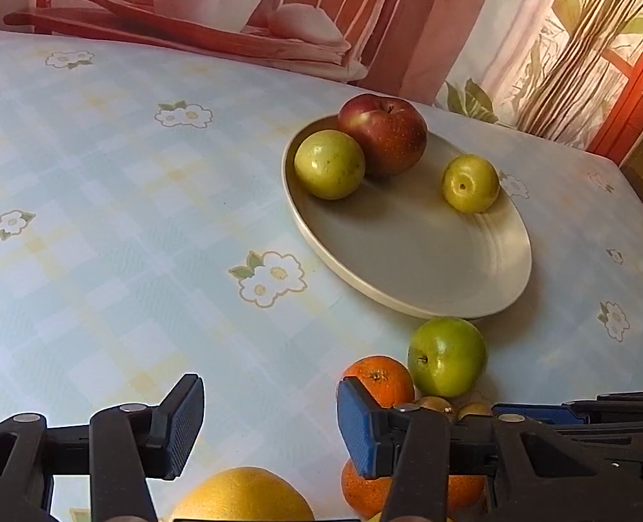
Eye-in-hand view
Judging by depth only, is point (x=247, y=509) nearer to the viewer than point (x=382, y=204)? Yes or no? Answer: Yes
Which one is more in the foreground, point (x=203, y=59) or point (x=30, y=392)? Answer: point (x=30, y=392)
distance camera point (x=436, y=205)
(Unit: cm) Number only. Answer: 37.7
What's the depth to point (x=601, y=434) (cm)? Number only. Answer: 16.7
Tell me the distance from the viewpoint to point (x=251, y=15). (Unit: cm) Number only. Answer: 50.6
